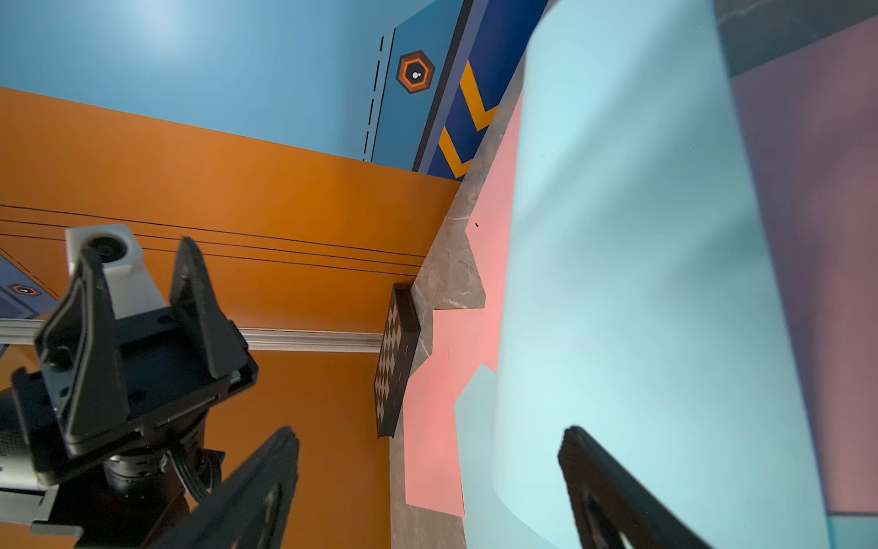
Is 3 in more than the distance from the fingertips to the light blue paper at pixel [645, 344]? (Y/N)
N
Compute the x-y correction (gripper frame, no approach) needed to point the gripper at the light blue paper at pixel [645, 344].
right 5.0 in and down 1.3 in
